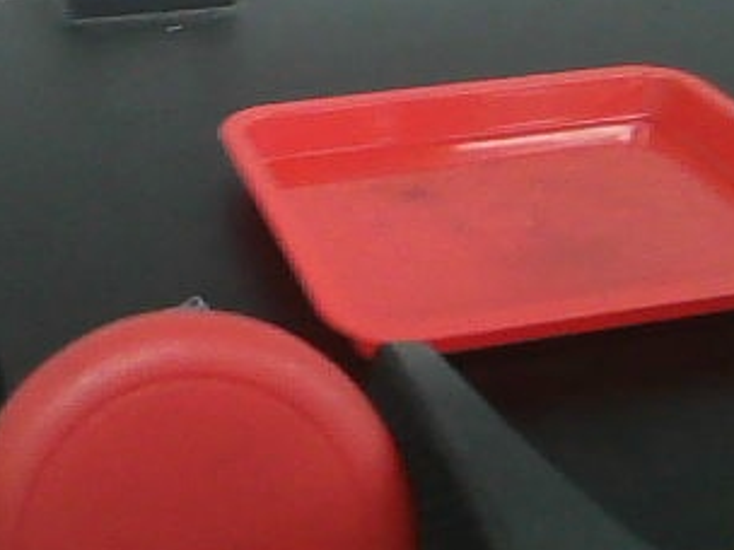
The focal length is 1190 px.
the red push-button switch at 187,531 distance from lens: 10.1 cm
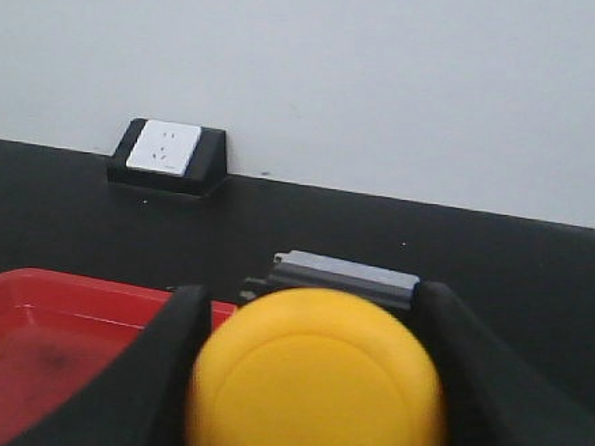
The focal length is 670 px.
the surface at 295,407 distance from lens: 9.7 cm
